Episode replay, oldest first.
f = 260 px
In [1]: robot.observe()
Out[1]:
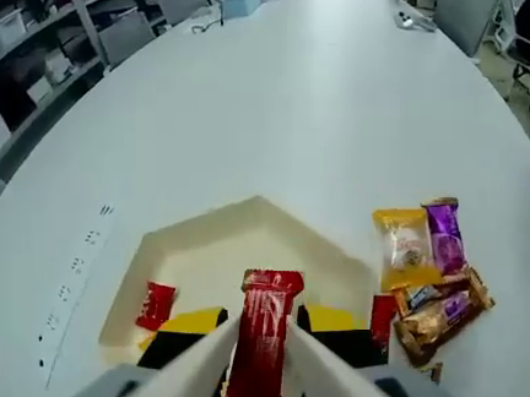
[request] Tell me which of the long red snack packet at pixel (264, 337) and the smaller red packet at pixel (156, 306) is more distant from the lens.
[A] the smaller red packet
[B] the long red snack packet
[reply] [A]
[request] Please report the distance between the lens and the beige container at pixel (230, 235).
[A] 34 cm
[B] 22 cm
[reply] [B]
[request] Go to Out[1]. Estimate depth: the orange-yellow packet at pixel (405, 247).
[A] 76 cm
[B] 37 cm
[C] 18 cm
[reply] [C]
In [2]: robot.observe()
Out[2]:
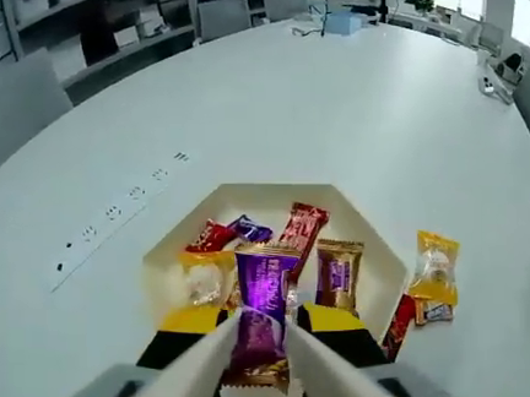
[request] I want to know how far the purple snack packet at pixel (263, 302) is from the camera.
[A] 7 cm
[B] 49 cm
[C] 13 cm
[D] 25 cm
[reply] [C]
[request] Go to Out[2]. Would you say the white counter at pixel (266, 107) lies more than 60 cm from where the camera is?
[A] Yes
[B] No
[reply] [B]
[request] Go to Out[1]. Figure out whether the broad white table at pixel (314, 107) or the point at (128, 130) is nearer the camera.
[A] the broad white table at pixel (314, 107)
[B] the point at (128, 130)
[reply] [A]
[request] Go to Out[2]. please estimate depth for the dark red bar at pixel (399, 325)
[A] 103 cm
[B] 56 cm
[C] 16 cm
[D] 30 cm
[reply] [C]
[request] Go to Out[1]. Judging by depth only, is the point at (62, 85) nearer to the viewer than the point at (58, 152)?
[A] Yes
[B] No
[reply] [B]
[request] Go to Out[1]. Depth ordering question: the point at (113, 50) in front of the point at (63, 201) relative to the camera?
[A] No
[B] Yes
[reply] [A]
